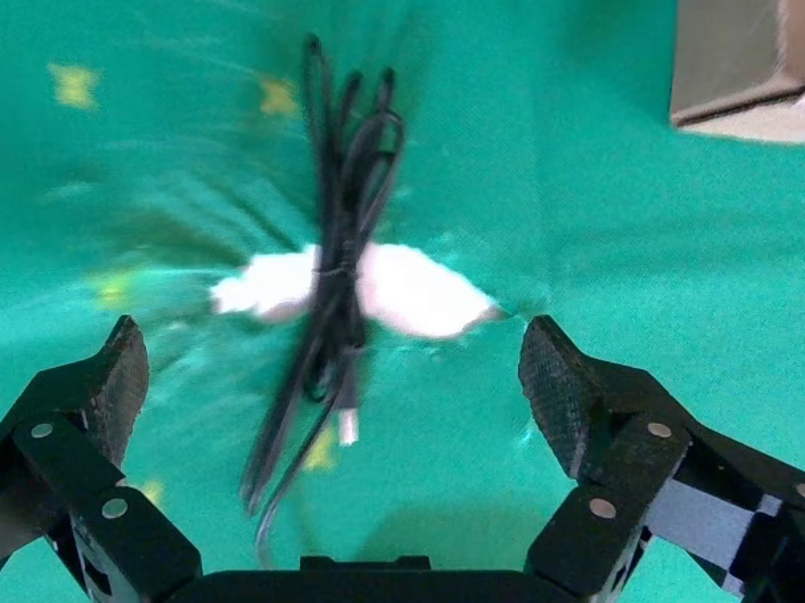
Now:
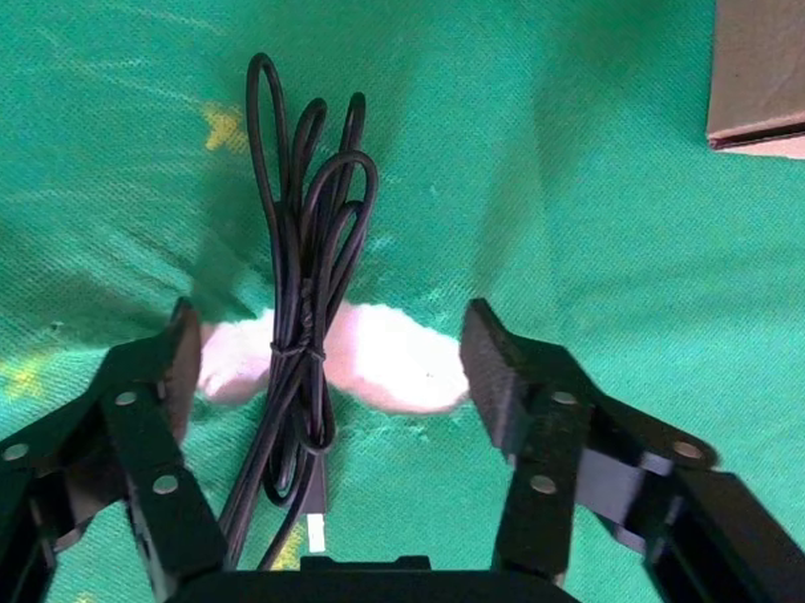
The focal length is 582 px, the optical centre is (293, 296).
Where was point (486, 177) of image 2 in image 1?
[489, 143]
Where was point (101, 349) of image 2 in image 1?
[172, 273]
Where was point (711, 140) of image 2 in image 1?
[673, 119]
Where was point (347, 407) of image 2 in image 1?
[371, 330]
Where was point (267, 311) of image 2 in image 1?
[310, 246]
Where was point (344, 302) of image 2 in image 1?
[371, 242]
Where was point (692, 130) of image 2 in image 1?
[659, 113]
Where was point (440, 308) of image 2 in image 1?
[451, 249]
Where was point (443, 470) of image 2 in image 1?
[451, 388]
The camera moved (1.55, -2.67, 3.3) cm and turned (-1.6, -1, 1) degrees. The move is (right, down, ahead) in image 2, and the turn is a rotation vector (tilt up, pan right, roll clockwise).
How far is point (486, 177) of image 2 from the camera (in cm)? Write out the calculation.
Match in image 1: (489, 143)
Lens distortion: small
Without the rotation = (489, 143) rotated by (1.6, 1, -1) degrees = (499, 121)
Shift in y = 121 − 177 = -56 px
Pixels from centre = 121 − 296 = -175 px
Depth = (focal length × move down − pixels from centre × move ahead) / shift = (582 × (-2.67) − (-175) × 3.3) / (-56) = (-1553.94 − (-577.5)) / (-56) = -976.44 / (-56) = 17.4 cm
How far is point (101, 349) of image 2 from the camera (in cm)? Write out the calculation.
Match in image 1: (172, 273)
Lens distortion: small
Without the rotation = (172, 273) rotated by (1.6, 1, -1) degrees = (182, 259)
Shift in y = 259 − 349 = -90 px
Pixels from centre = 259 − 296 = -37 px
Depth = (focal length × move down − pixels from centre × move ahead) / shift = (582 × (-2.67) − (-37) × 3.3) / (-90) = (-1553.94 − (-122.1)) / (-90) = -1431.84 / (-90) = 15.9 cm
